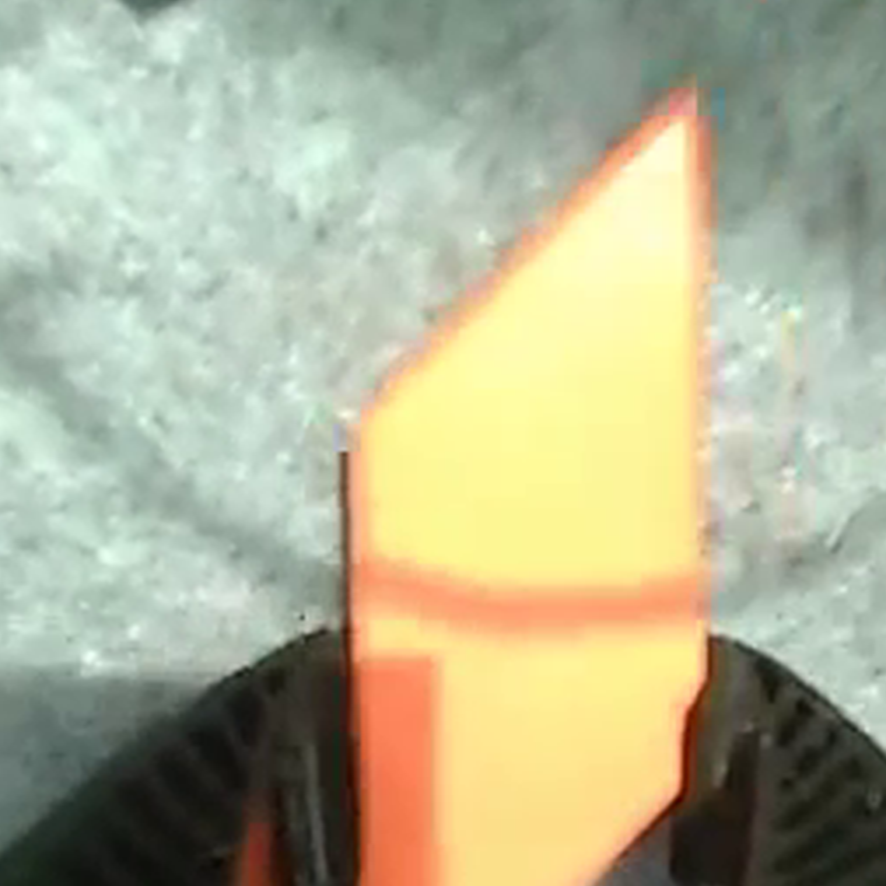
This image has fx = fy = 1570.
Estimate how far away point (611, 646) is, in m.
0.113
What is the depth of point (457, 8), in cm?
11.7
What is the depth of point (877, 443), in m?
0.126
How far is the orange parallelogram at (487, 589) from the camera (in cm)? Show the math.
True size ≈ 2.5 cm
Edges: (350, 588), (704, 591)
Apparent size = √((704 - 350)² + (591 - 588)²) = 354 px
Distance from the camera = focal length · true size / apparent size = 1570 · 2.5 / 354 = 11.1 cm
